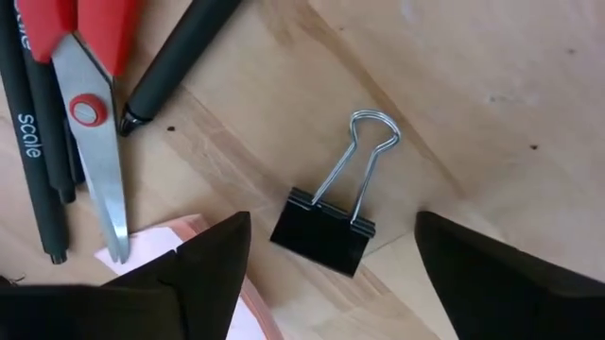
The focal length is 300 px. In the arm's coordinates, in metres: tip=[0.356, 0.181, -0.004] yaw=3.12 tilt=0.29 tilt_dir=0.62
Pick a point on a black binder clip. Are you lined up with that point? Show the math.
Black binder clip: pixel (324, 229)
Spot straight below the gripper: (333, 222)
Gap right in the image ≈ -0.001 m
Gap up in the image ≈ 0.003 m
Image right, in the arm's axes = (cos(yaw), sin(yaw)) = (cos(3.12), sin(3.12)) = (-1.000, 0.022)
Image up, in the arm's axes = (-sin(yaw), cos(yaw)) = (-0.022, -1.000)
Move = gap right × image right + gap up × image up = -0.001 × (-1.000, 0.022) + 0.003 × (-0.022, -1.000) = (0.001, -0.003) m
Target = tip + move = (0.356, 0.181) + (0.001, -0.003) = (0.357, 0.178) m
Length of the move = √(0.001² + (-0.003)²) = 0.003 m
Lined up (within 0.02 m)? 0.003 < 0.02, so yes
